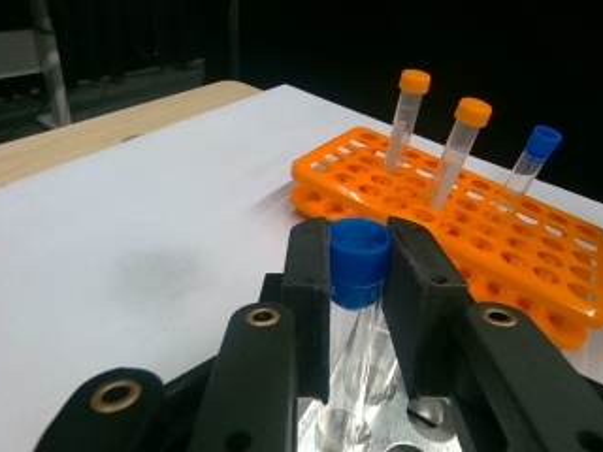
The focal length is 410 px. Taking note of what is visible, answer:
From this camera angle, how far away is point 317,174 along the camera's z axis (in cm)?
31.8

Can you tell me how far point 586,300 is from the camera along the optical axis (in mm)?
257

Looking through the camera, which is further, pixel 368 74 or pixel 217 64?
pixel 217 64

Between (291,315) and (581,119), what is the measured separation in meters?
1.180

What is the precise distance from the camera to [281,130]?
18.84 inches

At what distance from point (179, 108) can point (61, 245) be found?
0.980ft

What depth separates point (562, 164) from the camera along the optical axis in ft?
3.444

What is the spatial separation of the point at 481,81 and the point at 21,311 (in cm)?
112.6

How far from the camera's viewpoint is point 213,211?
13.28 inches

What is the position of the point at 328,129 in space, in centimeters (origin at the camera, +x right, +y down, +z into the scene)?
(3.4, -11.9, 50.3)

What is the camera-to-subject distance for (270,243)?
31.7 cm

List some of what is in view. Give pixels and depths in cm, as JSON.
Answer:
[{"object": "blue cap", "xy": [358, 260], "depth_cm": 9.3}, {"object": "orange rack", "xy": [485, 217], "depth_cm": 30.9}]

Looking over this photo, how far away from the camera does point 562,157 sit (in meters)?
1.041

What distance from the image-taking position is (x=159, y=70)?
239.1 cm

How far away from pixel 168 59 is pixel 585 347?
8.413ft

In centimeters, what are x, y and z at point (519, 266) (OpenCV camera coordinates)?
(14.8, 2.8, 27.1)

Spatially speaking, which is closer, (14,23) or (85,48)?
(14,23)
